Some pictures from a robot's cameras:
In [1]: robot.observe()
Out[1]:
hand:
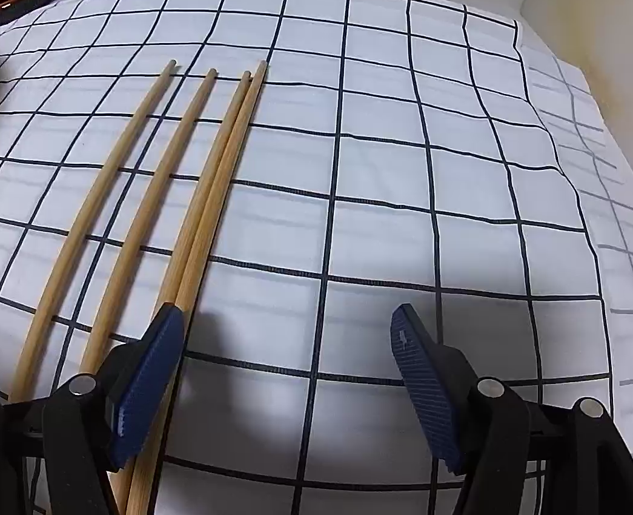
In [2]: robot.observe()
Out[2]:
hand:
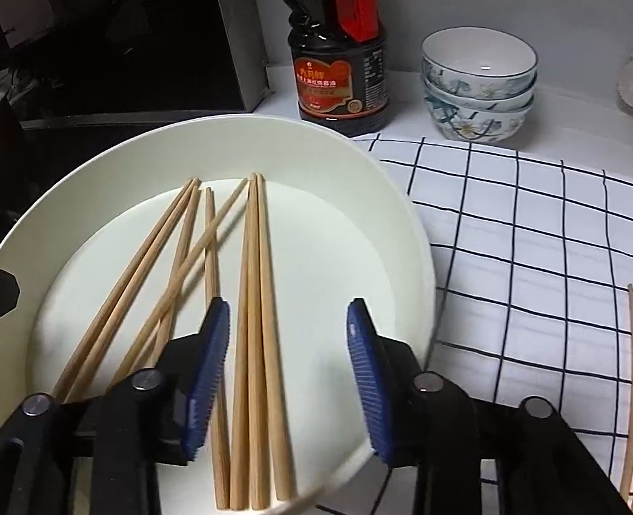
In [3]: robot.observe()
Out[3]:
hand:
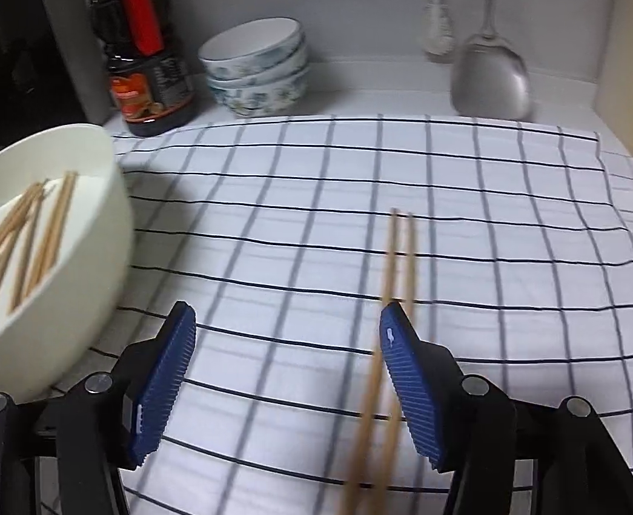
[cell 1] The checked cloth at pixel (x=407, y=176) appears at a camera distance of seventeen centimetres.
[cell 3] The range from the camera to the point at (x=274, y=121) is thirty-seven centimetres.
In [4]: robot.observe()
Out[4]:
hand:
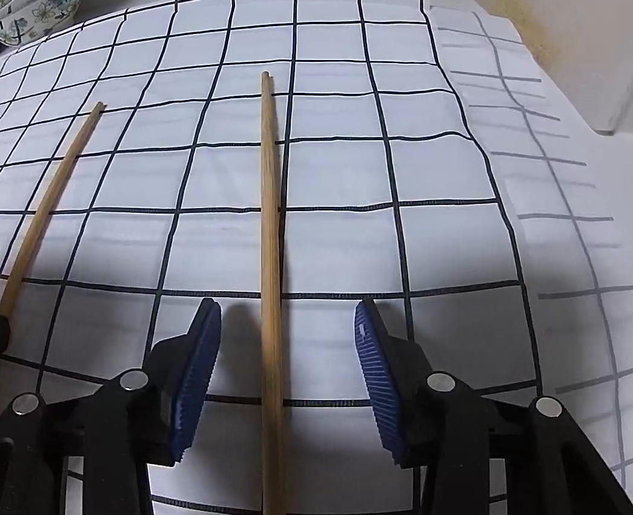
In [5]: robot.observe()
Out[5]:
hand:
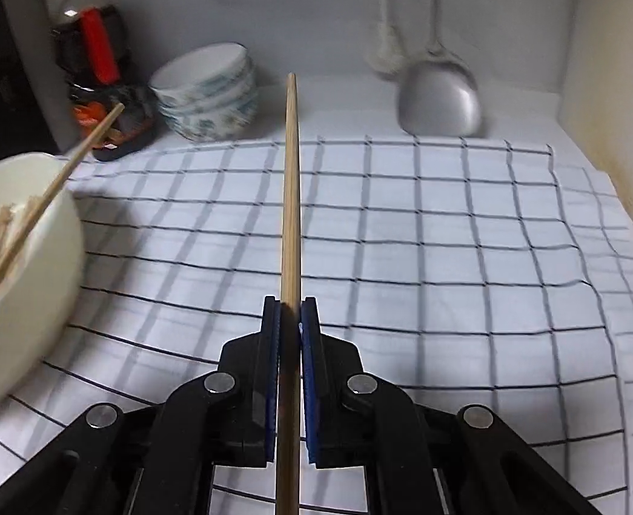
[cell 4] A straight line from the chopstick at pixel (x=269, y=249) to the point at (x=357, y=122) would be eight centimetres long.
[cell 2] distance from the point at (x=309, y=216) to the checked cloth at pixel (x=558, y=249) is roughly twenty centimetres
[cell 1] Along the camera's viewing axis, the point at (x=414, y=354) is ten centimetres out.
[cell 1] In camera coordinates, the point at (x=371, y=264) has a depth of fifteen centimetres.
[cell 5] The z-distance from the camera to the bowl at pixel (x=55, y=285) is twenty-two centimetres.
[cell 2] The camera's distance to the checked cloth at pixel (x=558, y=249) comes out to twenty-five centimetres.
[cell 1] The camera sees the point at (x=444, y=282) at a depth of fifteen centimetres.
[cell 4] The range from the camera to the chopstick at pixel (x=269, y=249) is fourteen centimetres.
